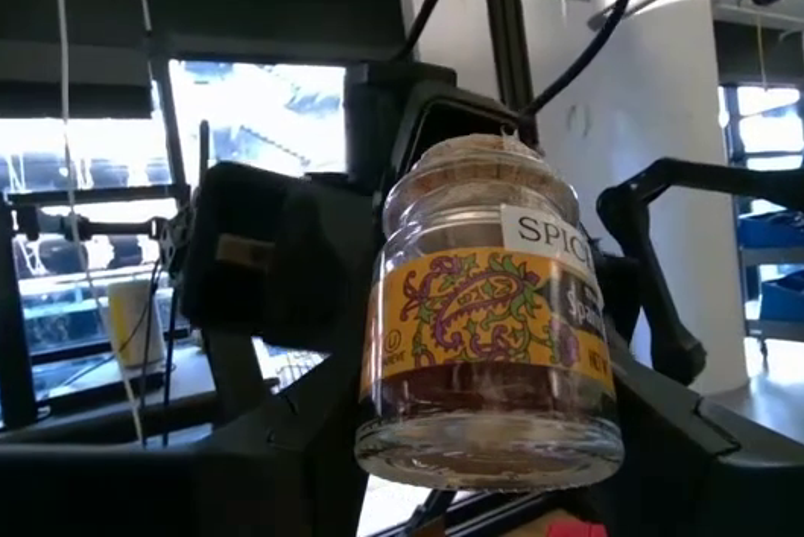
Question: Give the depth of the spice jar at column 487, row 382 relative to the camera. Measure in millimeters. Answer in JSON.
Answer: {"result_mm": 68}

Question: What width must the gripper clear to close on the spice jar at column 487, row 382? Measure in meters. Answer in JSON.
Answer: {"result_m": 0.038}

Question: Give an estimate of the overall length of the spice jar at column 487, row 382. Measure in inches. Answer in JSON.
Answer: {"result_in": 2.5}

